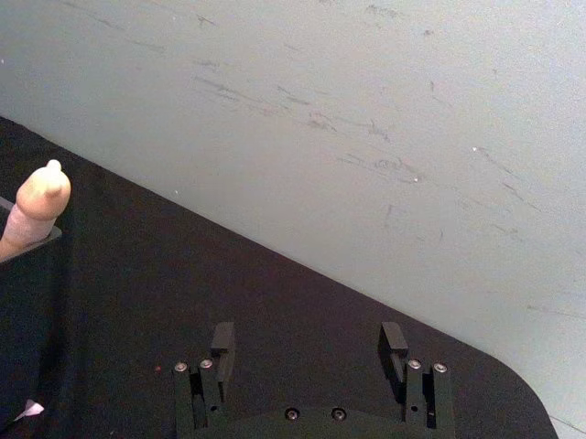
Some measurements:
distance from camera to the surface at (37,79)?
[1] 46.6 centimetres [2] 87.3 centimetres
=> [1] 46.6 centimetres
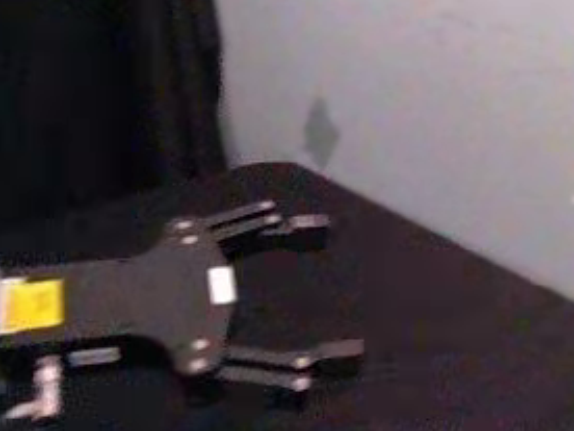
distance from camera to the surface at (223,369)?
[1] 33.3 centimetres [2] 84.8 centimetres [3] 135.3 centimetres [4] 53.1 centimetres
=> [1] 33.3 centimetres
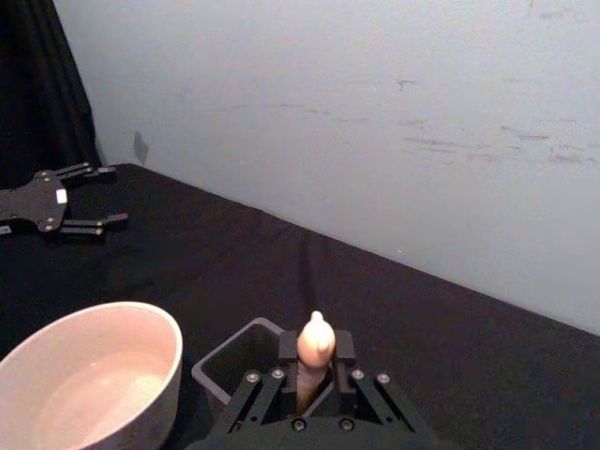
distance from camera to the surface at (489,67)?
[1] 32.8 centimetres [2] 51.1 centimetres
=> [1] 32.8 centimetres
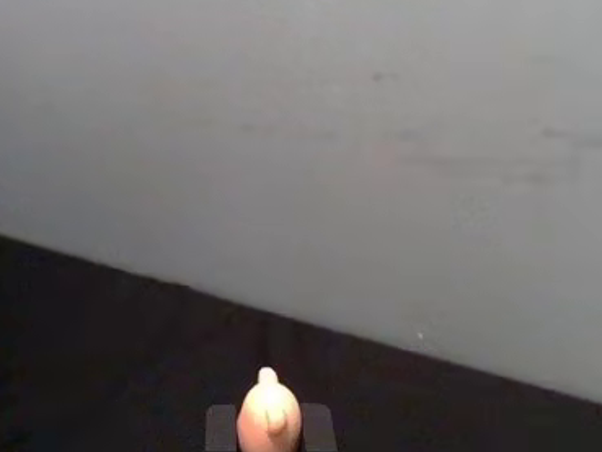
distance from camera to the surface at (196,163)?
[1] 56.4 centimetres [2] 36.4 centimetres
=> [1] 56.4 centimetres
